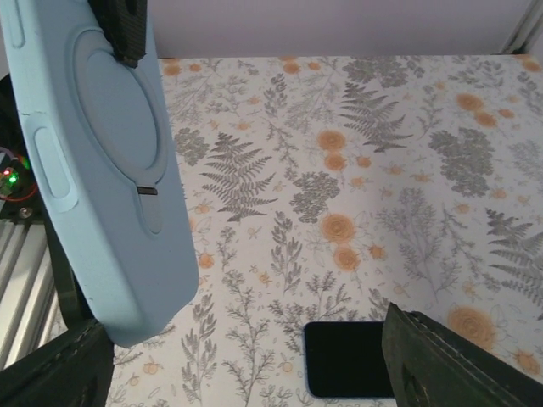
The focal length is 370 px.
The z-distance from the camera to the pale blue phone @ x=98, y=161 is ten centimetres.
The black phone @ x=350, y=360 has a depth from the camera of thirty-six centimetres.
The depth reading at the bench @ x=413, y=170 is fifty-one centimetres.
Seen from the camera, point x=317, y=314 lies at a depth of thirty-nine centimetres.
